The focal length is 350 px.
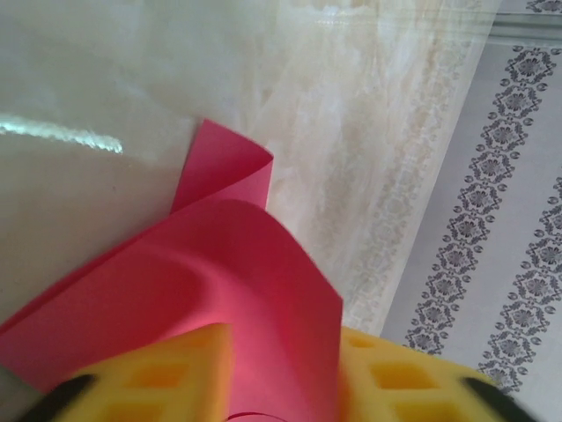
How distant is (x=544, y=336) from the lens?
1.980 feet

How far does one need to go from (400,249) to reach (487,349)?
0.34m

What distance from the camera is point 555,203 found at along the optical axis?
23.36 inches

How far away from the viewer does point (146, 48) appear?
2.67 inches

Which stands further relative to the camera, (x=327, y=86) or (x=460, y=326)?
(x=460, y=326)

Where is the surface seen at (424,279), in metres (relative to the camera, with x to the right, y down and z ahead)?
(0.282, 0.136, 0.684)

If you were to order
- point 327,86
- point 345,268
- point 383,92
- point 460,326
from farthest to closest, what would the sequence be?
point 460,326 > point 345,268 > point 383,92 > point 327,86

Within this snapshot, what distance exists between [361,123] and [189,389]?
0.16 m

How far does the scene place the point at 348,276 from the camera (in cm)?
27.3

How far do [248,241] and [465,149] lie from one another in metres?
0.67

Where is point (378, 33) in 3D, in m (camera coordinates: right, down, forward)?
(0.046, -0.085, 0.165)

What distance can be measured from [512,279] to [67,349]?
0.73m

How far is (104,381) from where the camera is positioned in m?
0.06

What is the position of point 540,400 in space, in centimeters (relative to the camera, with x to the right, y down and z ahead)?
(45.7, 33.4, 60.9)

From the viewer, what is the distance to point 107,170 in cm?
6.9

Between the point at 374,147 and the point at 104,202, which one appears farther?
the point at 374,147

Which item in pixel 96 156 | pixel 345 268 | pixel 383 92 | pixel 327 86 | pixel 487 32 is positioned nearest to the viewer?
pixel 96 156

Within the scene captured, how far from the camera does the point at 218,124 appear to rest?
9.2cm

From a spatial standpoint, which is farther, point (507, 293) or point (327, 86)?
point (507, 293)

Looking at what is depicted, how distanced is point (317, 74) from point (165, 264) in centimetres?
8.8

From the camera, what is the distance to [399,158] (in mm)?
289

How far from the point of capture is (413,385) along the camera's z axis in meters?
0.07

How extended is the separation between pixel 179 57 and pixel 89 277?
1.98 inches
